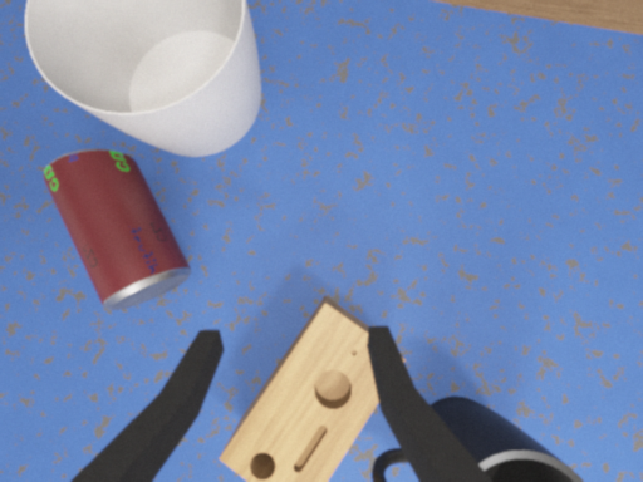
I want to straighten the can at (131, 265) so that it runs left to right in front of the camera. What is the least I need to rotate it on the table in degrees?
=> 61
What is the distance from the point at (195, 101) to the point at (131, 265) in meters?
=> 0.126
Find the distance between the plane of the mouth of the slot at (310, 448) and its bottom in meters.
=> 0.006
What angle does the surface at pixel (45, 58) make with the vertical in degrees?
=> 1
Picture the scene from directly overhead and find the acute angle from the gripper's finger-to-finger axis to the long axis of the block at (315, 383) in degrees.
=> 54
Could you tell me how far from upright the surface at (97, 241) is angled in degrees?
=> 90
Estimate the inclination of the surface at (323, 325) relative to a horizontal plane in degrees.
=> 0
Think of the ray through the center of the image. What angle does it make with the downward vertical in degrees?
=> 6
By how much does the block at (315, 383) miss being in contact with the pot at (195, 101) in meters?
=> 0.169
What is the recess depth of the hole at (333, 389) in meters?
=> 0.013
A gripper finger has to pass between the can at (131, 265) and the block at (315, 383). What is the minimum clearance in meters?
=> 0.109
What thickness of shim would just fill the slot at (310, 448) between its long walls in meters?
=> 0.007
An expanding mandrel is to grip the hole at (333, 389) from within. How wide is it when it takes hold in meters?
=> 0.028
